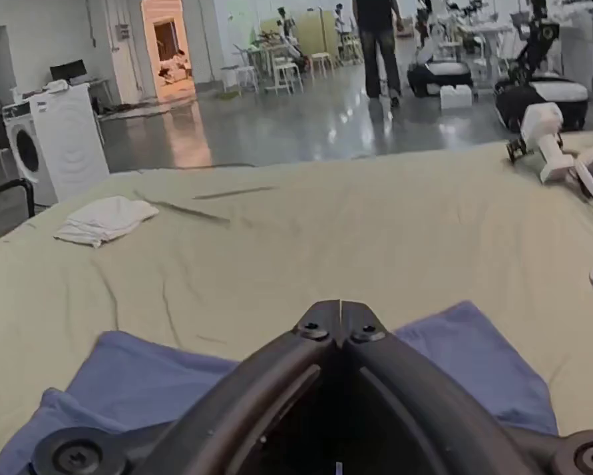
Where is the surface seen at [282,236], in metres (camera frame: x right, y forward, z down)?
(-0.030, 0.820, -0.001)

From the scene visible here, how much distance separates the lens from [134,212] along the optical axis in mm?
1021

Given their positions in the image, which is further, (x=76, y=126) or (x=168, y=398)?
(x=76, y=126)

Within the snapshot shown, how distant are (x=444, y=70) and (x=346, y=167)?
3161mm

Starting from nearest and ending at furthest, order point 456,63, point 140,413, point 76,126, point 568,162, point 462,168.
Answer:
point 140,413 → point 568,162 → point 462,168 → point 76,126 → point 456,63

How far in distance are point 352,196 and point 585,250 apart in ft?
1.806

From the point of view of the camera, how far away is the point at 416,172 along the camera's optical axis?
0.983 metres

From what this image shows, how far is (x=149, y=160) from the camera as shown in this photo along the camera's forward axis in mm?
3494

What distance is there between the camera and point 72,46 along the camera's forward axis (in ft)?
21.061

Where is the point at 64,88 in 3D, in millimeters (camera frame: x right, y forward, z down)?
(-1815, 2406, -998)

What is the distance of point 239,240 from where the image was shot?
0.835 m

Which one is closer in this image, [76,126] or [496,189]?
[496,189]

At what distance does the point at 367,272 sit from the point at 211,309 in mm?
275

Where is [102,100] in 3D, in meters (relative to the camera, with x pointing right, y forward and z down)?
(-4.181, 6.988, -2.602)

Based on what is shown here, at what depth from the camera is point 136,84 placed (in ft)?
23.838

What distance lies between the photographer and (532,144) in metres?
0.824

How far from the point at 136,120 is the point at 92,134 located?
350.8 cm

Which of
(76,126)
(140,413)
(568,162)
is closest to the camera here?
(140,413)

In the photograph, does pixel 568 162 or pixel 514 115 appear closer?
pixel 568 162

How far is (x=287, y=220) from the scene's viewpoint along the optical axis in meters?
0.875

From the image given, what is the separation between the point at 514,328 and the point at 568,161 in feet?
1.680

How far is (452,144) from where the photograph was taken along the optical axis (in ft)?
7.983

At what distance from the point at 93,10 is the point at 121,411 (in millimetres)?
8561
